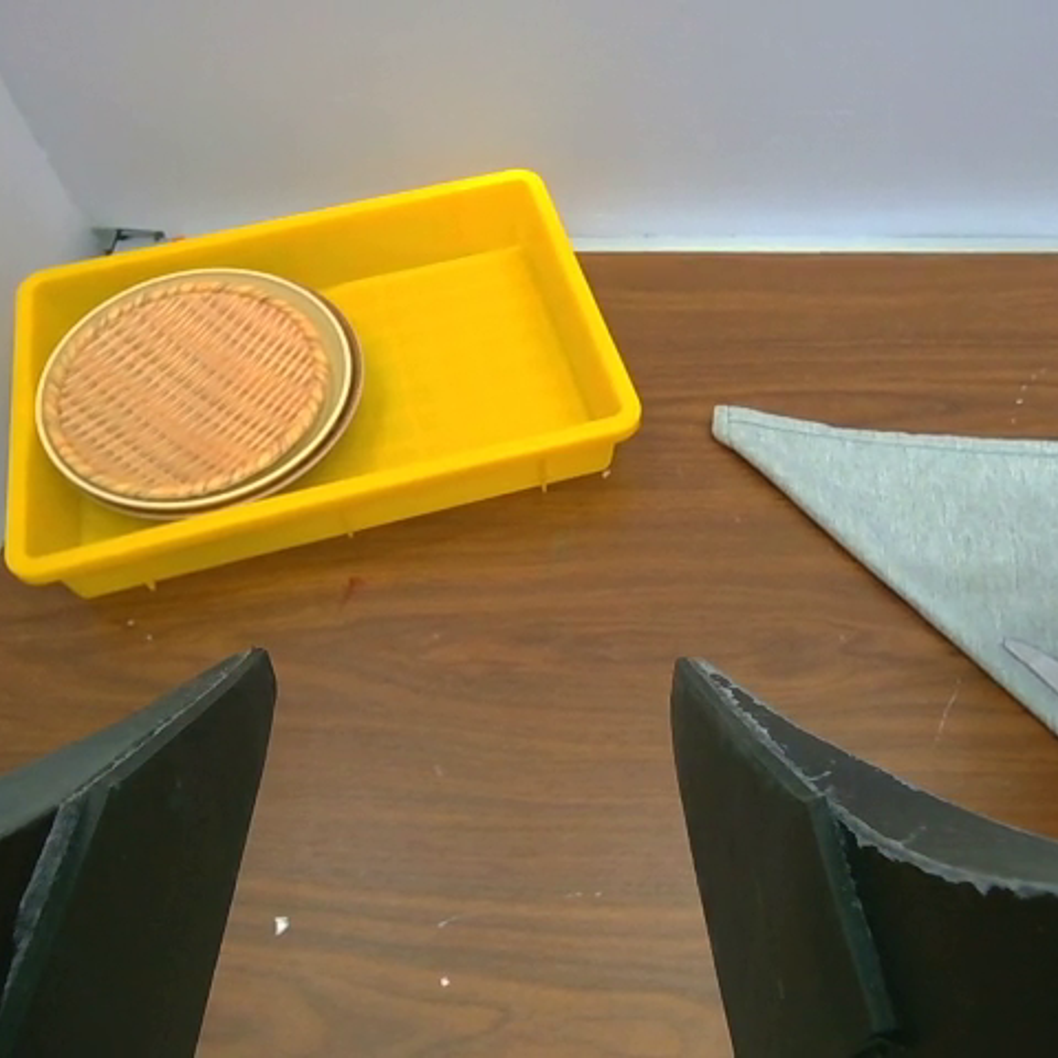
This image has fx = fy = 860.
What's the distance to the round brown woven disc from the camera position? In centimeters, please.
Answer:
56.5 centimetres
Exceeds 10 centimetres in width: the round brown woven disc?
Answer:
Yes
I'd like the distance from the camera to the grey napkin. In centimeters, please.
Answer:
52.6 centimetres
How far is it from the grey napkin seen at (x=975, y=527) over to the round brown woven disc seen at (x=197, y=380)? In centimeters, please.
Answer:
50.5 centimetres
